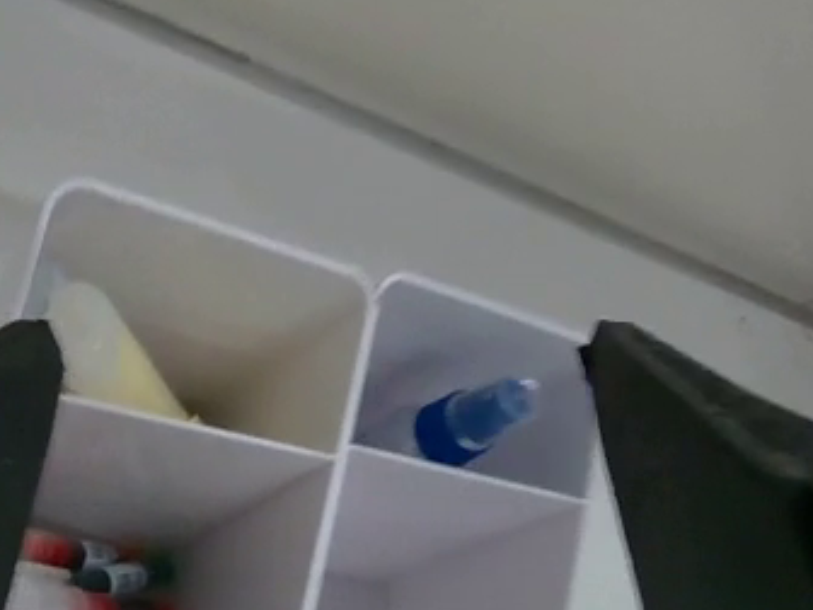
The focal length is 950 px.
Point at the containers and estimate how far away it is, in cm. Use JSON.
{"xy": [456, 545], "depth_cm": 34.1}
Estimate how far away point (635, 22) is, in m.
0.493
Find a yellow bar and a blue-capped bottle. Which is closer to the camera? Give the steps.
Yellow bar: pixel (117, 349), depth ≈ 23.7 cm
Blue-capped bottle: pixel (473, 417), depth ≈ 29.5 cm
Depths: 23.7 < 29.5
Answer: yellow bar
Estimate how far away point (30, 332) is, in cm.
14.0
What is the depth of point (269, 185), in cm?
46.1
